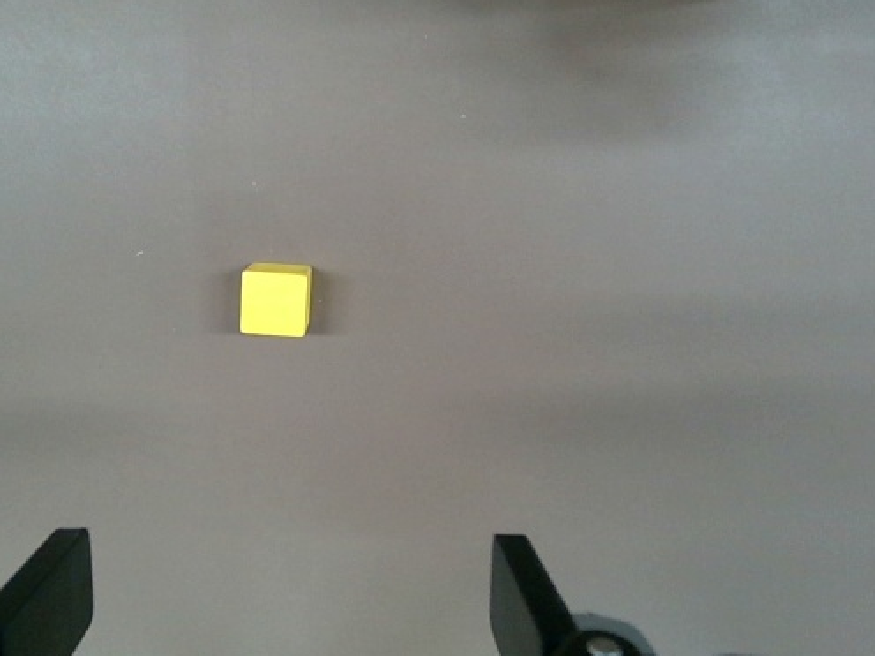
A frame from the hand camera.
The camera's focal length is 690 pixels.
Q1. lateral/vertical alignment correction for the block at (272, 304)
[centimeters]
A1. Left 3.9 cm; up 1.7 cm.

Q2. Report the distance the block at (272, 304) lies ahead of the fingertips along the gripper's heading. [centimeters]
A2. 35.7 cm.

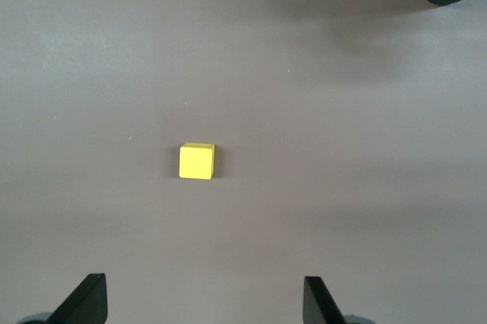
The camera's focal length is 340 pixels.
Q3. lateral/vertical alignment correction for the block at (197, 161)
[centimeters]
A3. Left 3.6 cm; up 2.0 cm.

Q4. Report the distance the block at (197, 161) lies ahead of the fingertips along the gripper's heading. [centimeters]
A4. 35.7 cm.

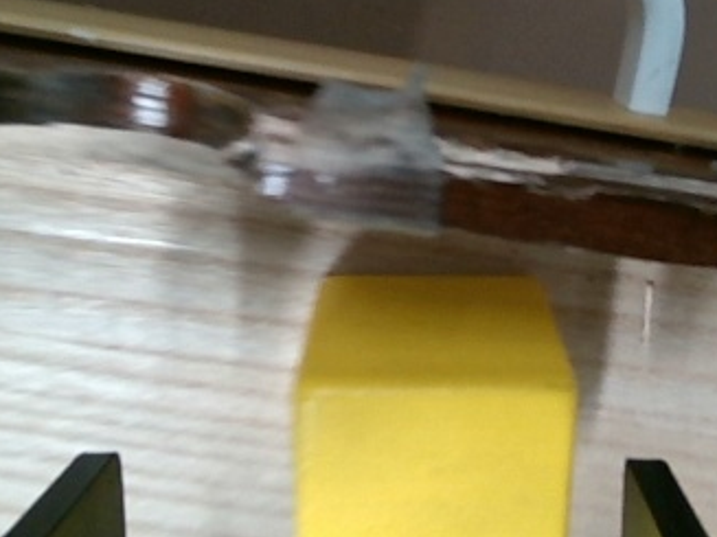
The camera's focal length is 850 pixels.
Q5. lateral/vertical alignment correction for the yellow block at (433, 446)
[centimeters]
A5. Right 1.0 cm; up 1.4 cm.

